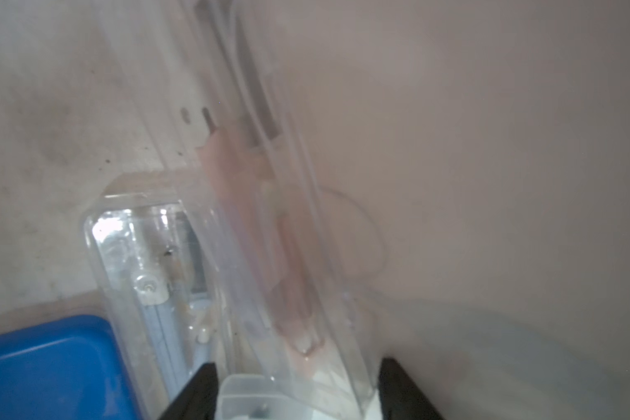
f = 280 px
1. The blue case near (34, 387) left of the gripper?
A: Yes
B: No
A
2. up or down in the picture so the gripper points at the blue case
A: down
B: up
A
